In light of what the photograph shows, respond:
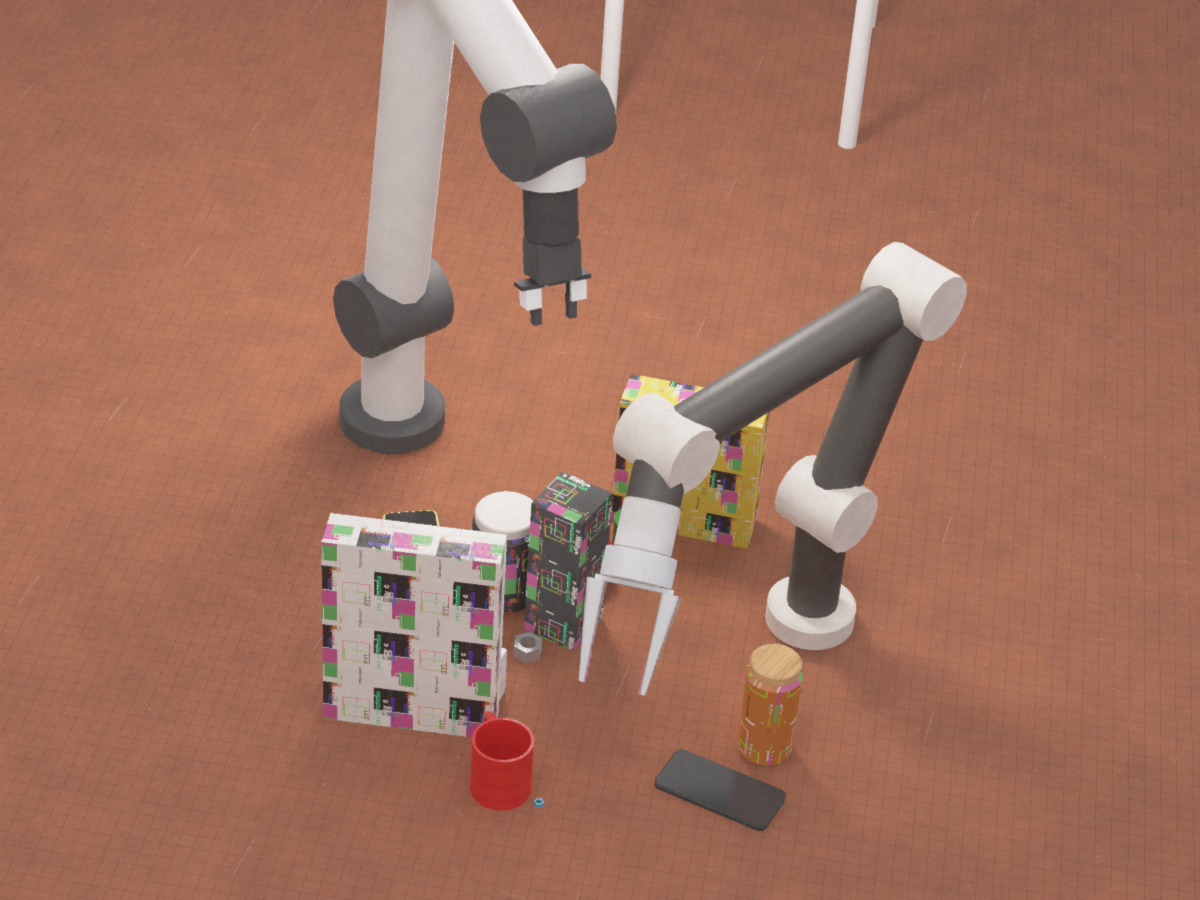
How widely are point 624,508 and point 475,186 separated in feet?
3.64

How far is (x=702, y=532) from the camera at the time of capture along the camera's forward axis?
3442mm

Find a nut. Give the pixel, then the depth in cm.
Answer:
(527,642), 327.1 cm

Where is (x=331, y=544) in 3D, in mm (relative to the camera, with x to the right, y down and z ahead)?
(-298, 105, 2988)

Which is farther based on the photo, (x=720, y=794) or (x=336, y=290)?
(x=336, y=290)

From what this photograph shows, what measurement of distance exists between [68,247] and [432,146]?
0.83 meters

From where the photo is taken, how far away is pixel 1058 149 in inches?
166.67

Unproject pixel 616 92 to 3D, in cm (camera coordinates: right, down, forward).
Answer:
(2.6, -55.9, 421.3)

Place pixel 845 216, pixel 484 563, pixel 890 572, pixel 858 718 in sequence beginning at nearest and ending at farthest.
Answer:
pixel 484 563 → pixel 858 718 → pixel 890 572 → pixel 845 216

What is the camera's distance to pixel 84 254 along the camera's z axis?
152.00 inches

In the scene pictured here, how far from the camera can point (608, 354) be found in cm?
374.7

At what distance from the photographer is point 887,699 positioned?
3.24 m

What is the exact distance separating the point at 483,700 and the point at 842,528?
470mm

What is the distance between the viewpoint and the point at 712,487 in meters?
3.39

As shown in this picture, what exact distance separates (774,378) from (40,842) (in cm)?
97.1

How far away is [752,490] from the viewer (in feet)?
11.09

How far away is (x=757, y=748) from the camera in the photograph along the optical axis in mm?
3120

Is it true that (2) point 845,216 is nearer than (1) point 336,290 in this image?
No
